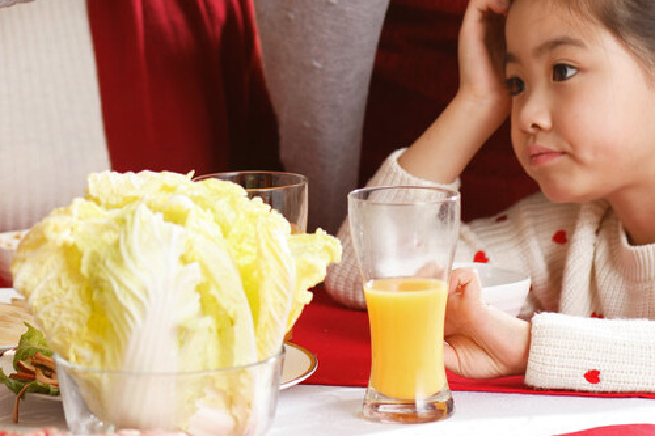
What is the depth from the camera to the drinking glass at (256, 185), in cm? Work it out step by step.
Opposite edges: (200, 176), (305, 232)
Real span across the line of sight ≈ 7.4 cm
Apparent span = sqrt((305 - 200)^2 + (232 - 176)^2) = 119 px
Focal length ≈ 3980 px
Depth = focal length * real span / apparent span = 3980 * 7.4 / 119 = 247.5 cm
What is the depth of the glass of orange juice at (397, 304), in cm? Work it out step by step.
Opposite edges: (403, 185), (403, 422)
Real span across the line of sight ≈ 14.3 cm
Apparent span = 422 - 185 = 237 px
Depth = focal length * real span / apparent span = 3980 * 14.3 / 237 = 240.1 cm
